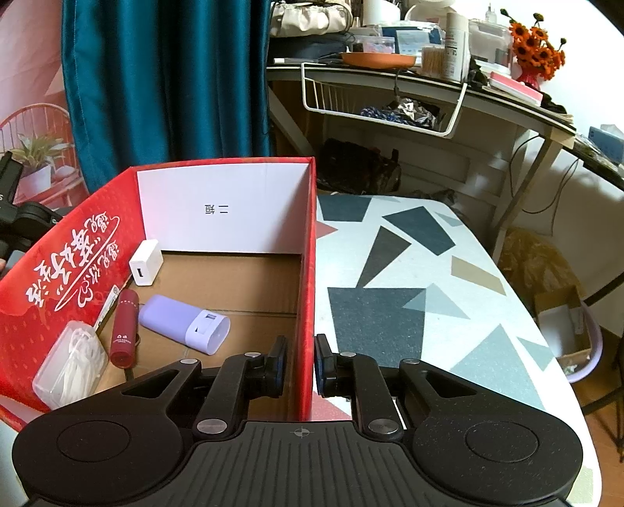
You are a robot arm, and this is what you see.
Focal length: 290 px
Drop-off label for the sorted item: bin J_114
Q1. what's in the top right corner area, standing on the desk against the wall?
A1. It's a bunch of orange flowers in a vase.

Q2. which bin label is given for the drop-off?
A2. bin J_114

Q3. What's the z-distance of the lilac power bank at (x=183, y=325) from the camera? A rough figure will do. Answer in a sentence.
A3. The depth of the lilac power bank at (x=183, y=325) is 24 centimeters.

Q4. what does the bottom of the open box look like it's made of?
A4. It looks like plain brown cardboard.

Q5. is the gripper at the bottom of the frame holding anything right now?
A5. No, the jaws are open and empty.

